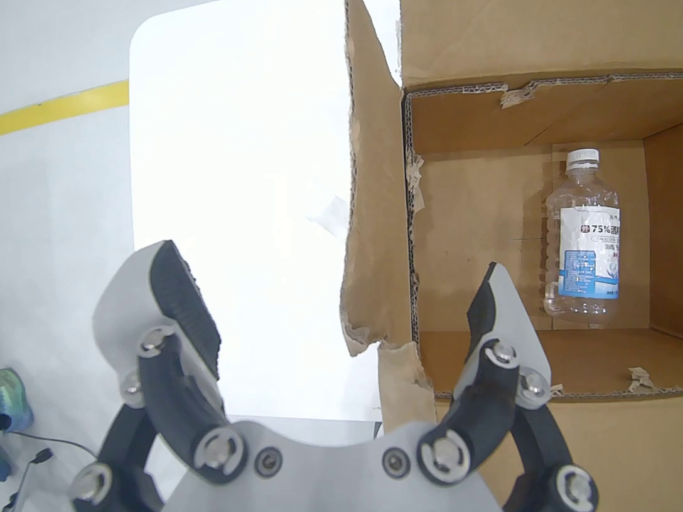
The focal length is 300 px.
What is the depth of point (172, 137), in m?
0.43
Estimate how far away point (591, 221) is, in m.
0.29
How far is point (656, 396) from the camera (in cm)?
19.6
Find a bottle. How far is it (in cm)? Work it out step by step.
Position in the image: (582, 269)
Endpoints: (580, 321), (585, 148)
Span in pixels = √((585 − 580)² + (321 − 148)²) = 173 px
True span ≈ 18.2 cm
Distance from the camera = focal length × true span ÷ span in pixels = 300 × 18.2 ÷ 173 = 31.6 cm
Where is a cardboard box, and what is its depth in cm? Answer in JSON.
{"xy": [548, 37], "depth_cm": 19.4}
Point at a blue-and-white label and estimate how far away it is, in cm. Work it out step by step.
Position in the image: (590, 230)
Endpoints: (588, 297), (590, 206)
Span in pixels = √((590 − 588)² + (297 − 206)²) = 91 px
True span ≈ 9.1 cm
Distance from the camera = focal length × true span ÷ span in pixels = 300 × 9.1 ÷ 91 = 30.0 cm
